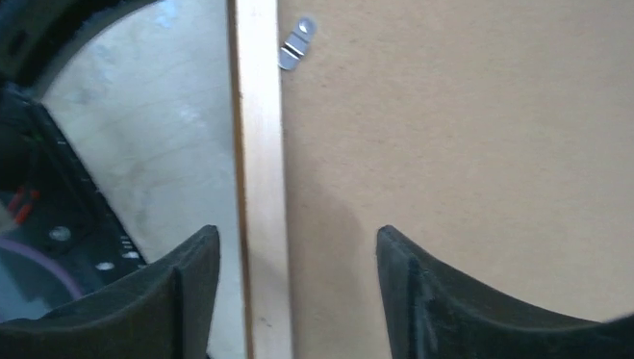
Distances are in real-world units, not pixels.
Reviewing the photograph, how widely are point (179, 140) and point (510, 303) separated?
32.1cm

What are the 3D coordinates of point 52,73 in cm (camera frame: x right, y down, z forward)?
(-9.5, -3.8, 14.6)

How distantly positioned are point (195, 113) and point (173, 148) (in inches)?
1.45

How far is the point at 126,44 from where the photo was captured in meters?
0.358

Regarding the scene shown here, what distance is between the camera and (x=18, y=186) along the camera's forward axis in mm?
365

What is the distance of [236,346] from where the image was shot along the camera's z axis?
359mm

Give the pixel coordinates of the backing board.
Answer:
(484, 126)

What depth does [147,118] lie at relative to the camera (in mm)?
360

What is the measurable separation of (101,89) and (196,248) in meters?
0.314

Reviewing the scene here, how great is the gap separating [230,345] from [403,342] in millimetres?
290

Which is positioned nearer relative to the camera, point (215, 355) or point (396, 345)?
point (396, 345)

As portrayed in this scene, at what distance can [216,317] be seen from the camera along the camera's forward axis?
36.1cm

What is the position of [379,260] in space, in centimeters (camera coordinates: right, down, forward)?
(2.1, 2.7, 14.1)

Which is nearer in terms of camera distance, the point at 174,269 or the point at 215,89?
the point at 174,269

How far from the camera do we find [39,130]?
374mm

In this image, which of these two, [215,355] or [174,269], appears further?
[215,355]

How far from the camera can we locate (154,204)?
36.4 cm

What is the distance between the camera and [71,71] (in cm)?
37.0
